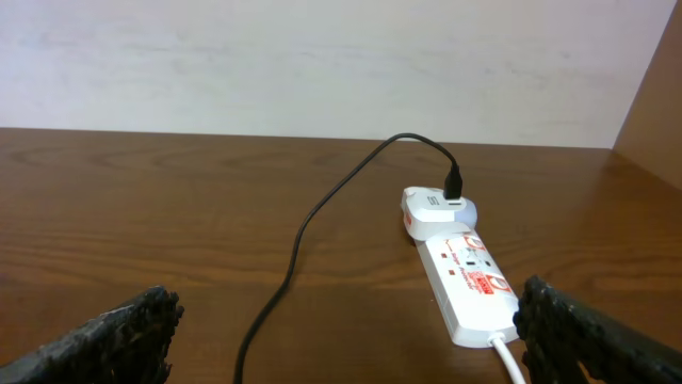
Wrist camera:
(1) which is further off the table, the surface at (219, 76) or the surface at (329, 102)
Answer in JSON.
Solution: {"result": "surface at (219, 76)"}
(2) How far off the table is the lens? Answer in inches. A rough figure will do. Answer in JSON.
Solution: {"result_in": 10}
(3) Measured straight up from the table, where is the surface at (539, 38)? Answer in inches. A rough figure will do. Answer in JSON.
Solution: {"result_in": 7}
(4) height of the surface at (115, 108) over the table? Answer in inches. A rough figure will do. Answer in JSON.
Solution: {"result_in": 2}
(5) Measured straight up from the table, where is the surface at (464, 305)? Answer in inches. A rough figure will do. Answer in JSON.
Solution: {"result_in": 1}
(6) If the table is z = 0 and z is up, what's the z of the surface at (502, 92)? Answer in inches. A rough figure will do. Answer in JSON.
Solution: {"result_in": 4}
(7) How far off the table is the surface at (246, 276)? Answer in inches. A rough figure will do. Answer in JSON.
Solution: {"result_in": 0}
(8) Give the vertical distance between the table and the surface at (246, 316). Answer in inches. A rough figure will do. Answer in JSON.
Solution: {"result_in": 0}
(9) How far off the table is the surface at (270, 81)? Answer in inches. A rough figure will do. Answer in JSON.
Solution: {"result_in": 4}
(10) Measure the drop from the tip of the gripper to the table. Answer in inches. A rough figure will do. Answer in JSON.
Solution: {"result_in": 6}
